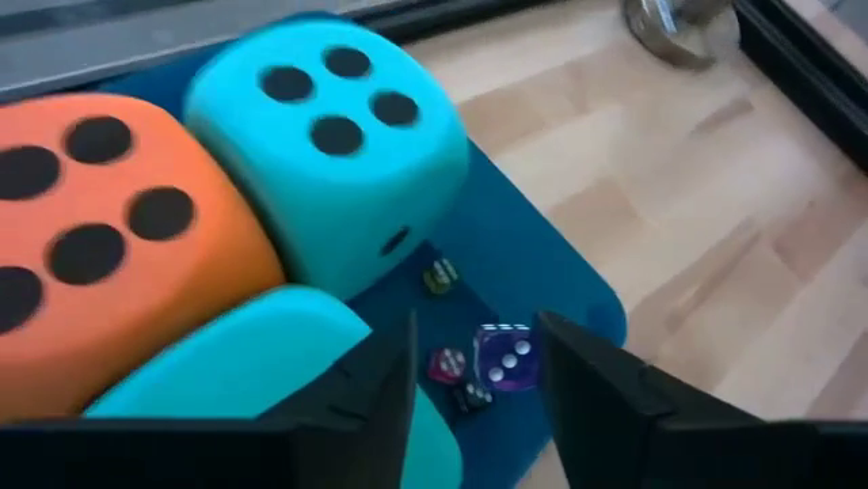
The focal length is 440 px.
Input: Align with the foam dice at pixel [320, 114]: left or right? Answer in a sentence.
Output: To grasp the foam dice at pixel [320, 114], the jaws have to slide left.
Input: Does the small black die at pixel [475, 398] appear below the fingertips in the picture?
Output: Yes.
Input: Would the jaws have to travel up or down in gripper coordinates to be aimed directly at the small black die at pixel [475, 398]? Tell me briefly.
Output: Move down.
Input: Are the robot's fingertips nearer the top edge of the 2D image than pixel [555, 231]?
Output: No.
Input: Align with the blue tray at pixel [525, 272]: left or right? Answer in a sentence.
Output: To grasp the blue tray at pixel [525, 272], the jaws have to slide right.
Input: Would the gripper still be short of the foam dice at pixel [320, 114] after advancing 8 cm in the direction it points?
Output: No.
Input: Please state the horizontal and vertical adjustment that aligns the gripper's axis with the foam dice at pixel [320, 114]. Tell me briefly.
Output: Shift 4.8 cm to the left and 4.8 cm up.
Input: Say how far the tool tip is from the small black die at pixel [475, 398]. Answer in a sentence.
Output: The straight-line distance between the gripper tips and the small black die at pixel [475, 398] is 9.5 cm.
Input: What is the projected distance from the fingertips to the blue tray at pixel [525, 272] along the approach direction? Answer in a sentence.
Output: The blue tray at pixel [525, 272] lies ahead of the gripper tips, along the gripper axis, by 7.8 cm.
